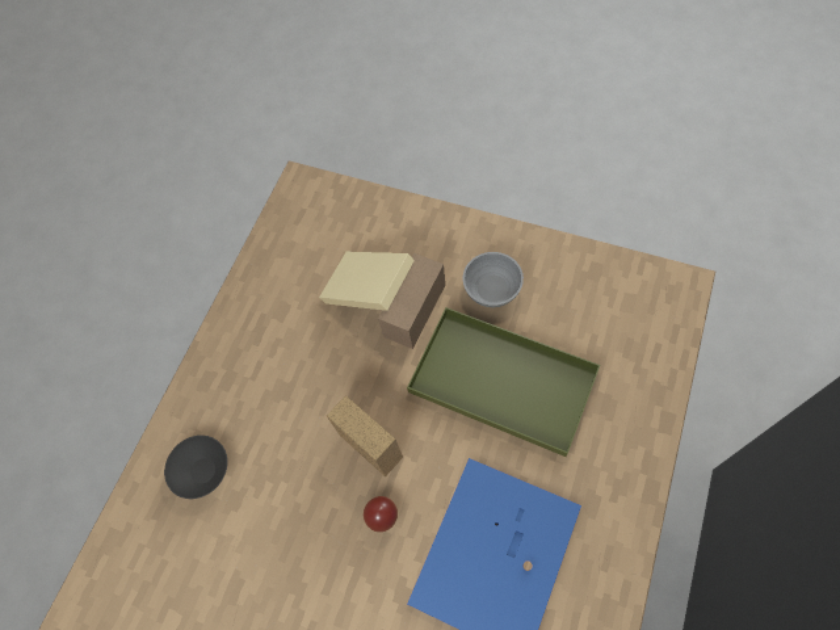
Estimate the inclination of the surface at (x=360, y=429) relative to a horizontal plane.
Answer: about 0°
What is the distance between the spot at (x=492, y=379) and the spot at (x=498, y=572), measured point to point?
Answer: about 24.7 centimetres
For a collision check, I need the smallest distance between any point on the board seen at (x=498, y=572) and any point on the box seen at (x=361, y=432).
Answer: about 8.0 centimetres
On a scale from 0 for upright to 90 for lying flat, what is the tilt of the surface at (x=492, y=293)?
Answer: about 90°
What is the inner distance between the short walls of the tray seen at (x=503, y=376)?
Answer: about 22.2 centimetres
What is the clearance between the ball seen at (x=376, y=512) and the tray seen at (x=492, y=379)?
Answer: about 14.1 centimetres
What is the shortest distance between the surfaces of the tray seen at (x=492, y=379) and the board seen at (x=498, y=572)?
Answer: about 5.2 centimetres
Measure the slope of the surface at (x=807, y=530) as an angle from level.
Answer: about 90°
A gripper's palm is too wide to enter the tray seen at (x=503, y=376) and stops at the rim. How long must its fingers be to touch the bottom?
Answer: about 1.8 centimetres
